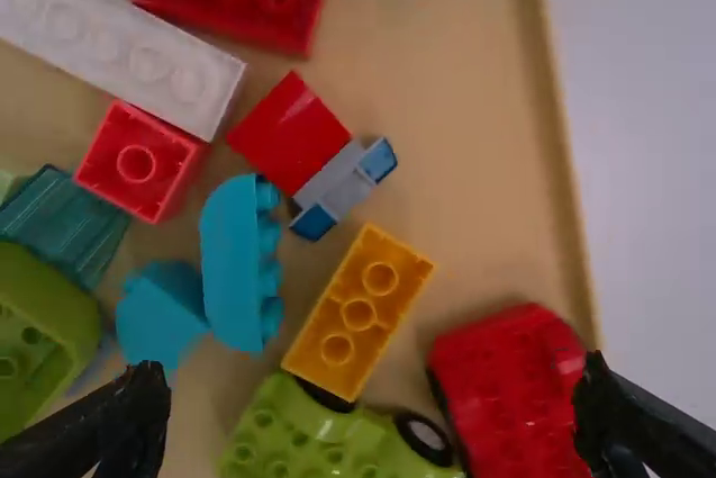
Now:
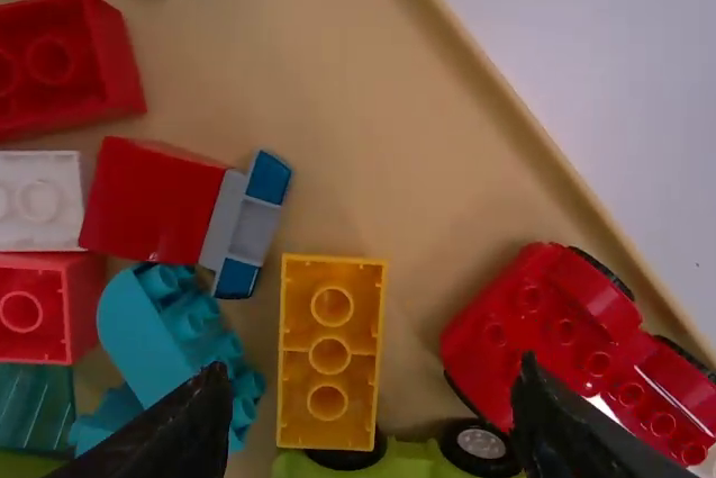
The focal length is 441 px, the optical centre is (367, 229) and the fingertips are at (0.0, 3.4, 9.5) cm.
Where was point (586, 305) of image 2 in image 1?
[556, 363]
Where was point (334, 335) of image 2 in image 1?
[369, 301]
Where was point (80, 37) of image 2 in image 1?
out of view
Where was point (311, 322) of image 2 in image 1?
[357, 283]
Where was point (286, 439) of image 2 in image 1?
[289, 363]
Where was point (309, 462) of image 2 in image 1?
[298, 389]
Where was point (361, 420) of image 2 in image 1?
[354, 375]
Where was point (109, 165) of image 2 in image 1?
[282, 91]
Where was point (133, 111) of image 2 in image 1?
[302, 56]
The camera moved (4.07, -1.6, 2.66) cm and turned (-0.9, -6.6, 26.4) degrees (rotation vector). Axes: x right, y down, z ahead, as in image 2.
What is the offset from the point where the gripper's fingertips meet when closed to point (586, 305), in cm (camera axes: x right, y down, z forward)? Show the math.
Same point in image 1: (556, 363)
Lens distortion: small
Without the rotation = (556, 363) rotated by (0.9, 6.6, -26.4) degrees = (659, 248)
Shift in x = 659 - 586 = 73 px
Pixels from centre = 659 - 367 = 292 px
Depth = (focal length * move right - pixels from centre * move ahead) / shift = (441 * 4.07 - 292 * 2.66) / 73 = (1794.87 - 776.72) / 73 = 1018.15 / 73 = 13.9 cm
Right of the camera = (x - centre x) * depth / focal length = (586 - 367) * 13.9 / 441 = 6.9 cm
Down from the camera = (y - centre y) * depth / focal length = (305 - 229) * 13.9 / 441 = 2.4 cm
Offset = (right, down, depth) - fingertips = (6.9, 2.4, 13.9) - (0.0, 3.4, 9.5) = (6.9, -1.0, 4.4) cm
Between the fingers? no
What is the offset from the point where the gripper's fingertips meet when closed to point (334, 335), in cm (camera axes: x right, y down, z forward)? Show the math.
Same point in image 1: (369, 301)
Lens distortion: small
Without the rotation = (369, 301) rotated by (0.9, 6.6, -26.4) degrees = (449, 275)
Shift in x = 449 - 334 = 115 px
Pixels from centre = 449 - 367 = 82 px
Depth = (focal length * move right - pixels from centre * move ahead) / shift = (441 * 4.07 - 82 * 2.66) / 115 = (1794.87 - 218.12) / 115 = 1576.75 / 115 = 13.7 cm
Right of the camera = (x - centre x) * depth / focal length = (334 - 367) * 13.7 / 441 = -1.0 cm
Down from the camera = (y - centre y) * depth / focal length = (335 - 229) * 13.7 / 441 = 3.3 cm
Offset = (right, down, depth) - fingertips = (-1.0, 3.3, 13.7) - (0.0, 3.4, 9.5) = (-1.0, -0.1, 4.2) cm
Between the fingers? no
